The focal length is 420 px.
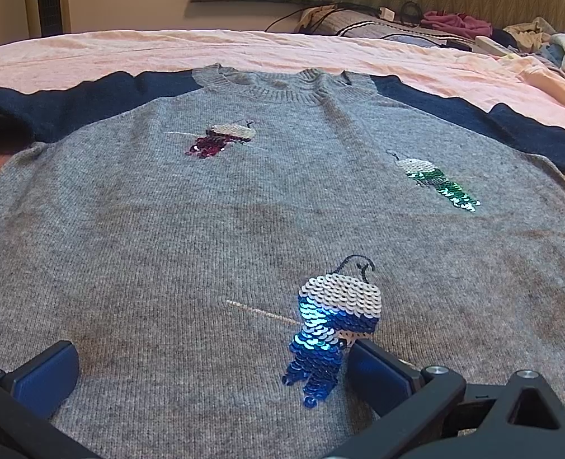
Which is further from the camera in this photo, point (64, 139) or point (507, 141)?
point (507, 141)

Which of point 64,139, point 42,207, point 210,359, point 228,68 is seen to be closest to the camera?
point 210,359

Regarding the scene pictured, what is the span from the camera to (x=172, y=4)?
1.22m

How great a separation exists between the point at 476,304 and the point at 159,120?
246mm

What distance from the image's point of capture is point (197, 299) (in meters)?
0.16

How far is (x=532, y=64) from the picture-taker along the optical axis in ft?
2.23

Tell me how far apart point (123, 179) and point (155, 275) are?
8.3cm

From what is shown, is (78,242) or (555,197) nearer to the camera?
(78,242)

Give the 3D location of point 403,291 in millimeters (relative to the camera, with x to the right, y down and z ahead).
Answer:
(55, 27, 181)

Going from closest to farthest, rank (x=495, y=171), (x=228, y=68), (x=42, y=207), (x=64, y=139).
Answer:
(x=42, y=207)
(x=64, y=139)
(x=495, y=171)
(x=228, y=68)

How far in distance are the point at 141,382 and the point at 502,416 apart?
0.11 metres

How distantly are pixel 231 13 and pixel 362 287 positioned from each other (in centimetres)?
135.7

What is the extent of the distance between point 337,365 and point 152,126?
218 mm

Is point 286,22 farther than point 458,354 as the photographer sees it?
Yes

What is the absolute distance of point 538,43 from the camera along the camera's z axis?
1342mm

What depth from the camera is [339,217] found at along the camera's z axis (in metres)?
0.22

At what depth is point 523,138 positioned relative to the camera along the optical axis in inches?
13.92

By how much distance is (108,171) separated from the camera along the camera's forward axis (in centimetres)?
23.4

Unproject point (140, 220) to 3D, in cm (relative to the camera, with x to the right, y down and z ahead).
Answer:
(-7.0, -0.5, 19.9)

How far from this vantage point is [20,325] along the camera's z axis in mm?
138

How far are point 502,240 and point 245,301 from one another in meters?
0.16

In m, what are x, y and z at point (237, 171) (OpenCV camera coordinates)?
(-0.026, -0.035, 0.248)

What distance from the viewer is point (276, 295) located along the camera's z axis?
170 millimetres
